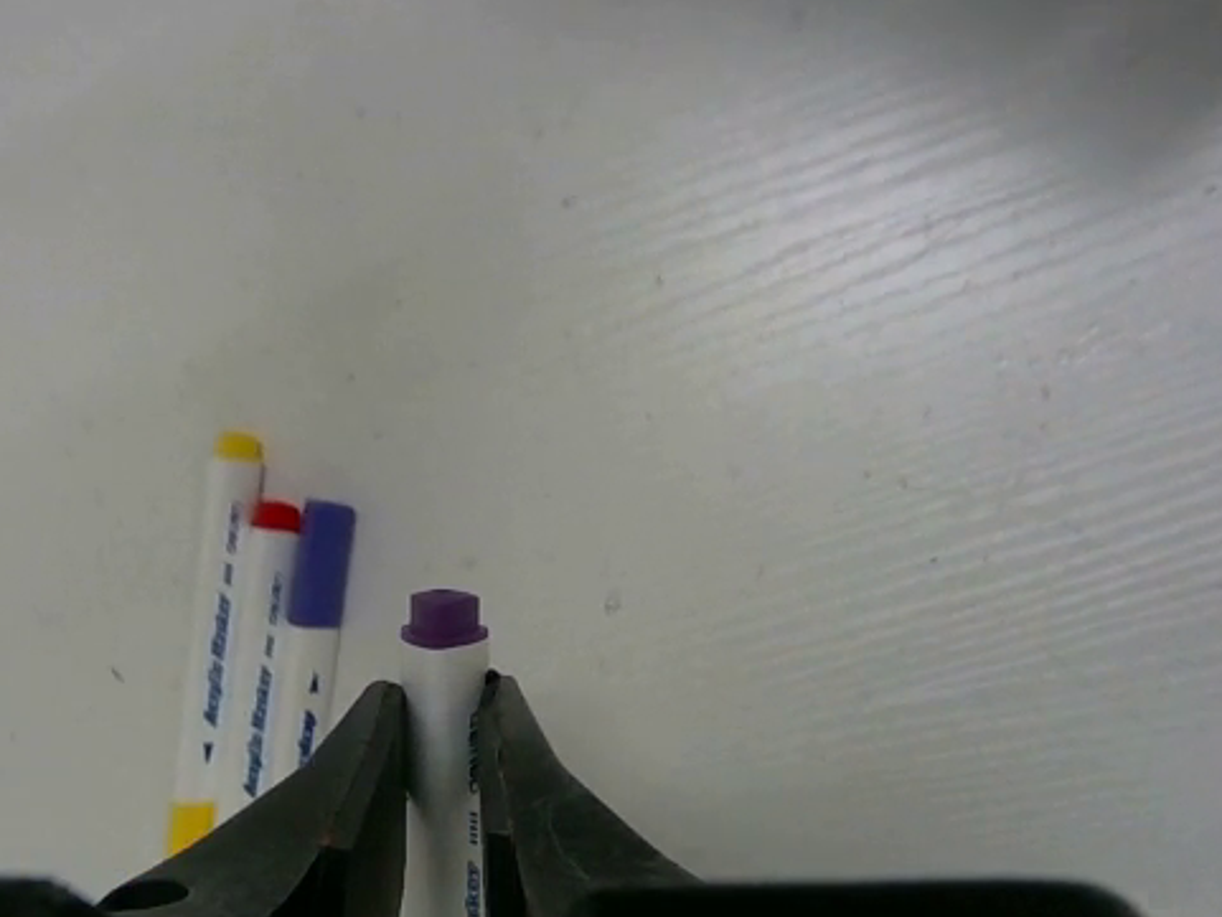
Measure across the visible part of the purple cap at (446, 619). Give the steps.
Real size ≈ 1.0 cm
Edge pixels: (410, 619), (478, 619)
Size in the image = 478 − 410 = 68 px
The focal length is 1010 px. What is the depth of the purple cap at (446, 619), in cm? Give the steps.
Distance from the camera = focal length × real size ÷ size in the image = 1010 × 1.0 ÷ 68 = 14.9 cm
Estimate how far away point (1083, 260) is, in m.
0.197
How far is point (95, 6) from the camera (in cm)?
26.3
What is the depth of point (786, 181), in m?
0.213
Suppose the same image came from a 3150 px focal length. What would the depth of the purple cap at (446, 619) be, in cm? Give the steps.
Distance from the camera = focal length × real size ÷ size in the image = 3150 × 1.0 ÷ 68 = 46.3 cm
